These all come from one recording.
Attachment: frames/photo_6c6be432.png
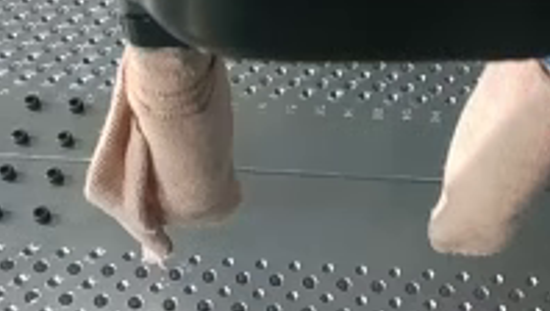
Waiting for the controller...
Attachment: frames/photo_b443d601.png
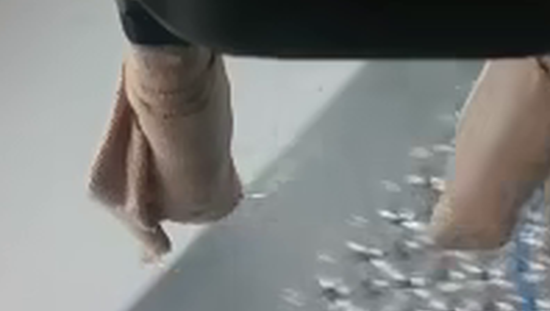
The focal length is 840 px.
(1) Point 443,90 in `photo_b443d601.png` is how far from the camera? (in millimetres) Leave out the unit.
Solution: 360
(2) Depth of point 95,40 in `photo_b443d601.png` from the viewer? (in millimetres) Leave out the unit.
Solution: 425
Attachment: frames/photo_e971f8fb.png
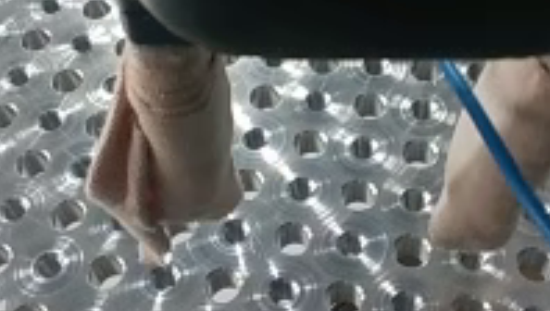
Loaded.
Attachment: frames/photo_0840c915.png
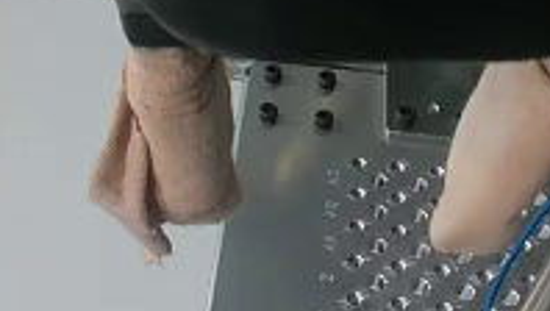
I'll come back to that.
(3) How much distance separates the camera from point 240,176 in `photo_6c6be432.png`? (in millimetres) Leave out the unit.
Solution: 545
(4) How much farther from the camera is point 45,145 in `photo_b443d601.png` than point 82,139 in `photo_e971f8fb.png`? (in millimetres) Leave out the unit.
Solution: 168
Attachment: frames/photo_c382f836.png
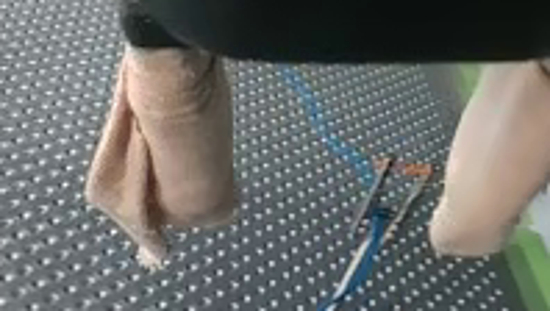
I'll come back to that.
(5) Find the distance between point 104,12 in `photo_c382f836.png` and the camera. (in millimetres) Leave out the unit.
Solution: 846
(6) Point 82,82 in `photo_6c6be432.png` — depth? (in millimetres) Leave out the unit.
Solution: 600
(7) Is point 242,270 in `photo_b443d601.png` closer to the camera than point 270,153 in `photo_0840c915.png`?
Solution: Yep.
